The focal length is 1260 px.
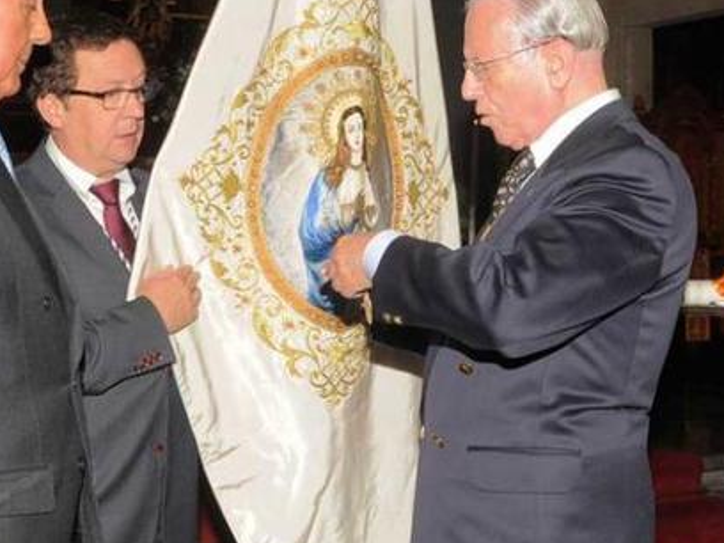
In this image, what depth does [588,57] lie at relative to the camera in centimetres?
220

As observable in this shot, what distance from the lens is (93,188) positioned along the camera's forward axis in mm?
2569

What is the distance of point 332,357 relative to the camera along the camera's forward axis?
8.60ft

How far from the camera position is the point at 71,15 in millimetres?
2548

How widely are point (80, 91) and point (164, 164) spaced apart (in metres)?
0.25

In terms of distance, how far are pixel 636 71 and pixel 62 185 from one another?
763 cm

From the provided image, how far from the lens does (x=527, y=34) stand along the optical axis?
7.06ft

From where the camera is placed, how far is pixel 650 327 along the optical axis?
221 cm

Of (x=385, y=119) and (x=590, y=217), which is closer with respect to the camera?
(x=590, y=217)

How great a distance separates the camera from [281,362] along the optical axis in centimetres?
256

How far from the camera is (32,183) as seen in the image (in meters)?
2.49

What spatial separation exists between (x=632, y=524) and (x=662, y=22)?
744 cm

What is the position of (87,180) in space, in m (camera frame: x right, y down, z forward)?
(-0.56, -0.19, 2.54)

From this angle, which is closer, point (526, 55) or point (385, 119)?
point (526, 55)

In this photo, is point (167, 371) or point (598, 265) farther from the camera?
point (167, 371)

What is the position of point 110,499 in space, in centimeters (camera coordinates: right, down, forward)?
(-48, 44, 242)

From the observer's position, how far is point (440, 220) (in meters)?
2.76

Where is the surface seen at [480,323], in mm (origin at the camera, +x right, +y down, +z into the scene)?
(187, 83, 2029)

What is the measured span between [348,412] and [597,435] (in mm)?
636

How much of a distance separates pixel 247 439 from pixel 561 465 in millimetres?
685

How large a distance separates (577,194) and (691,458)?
3.30 m
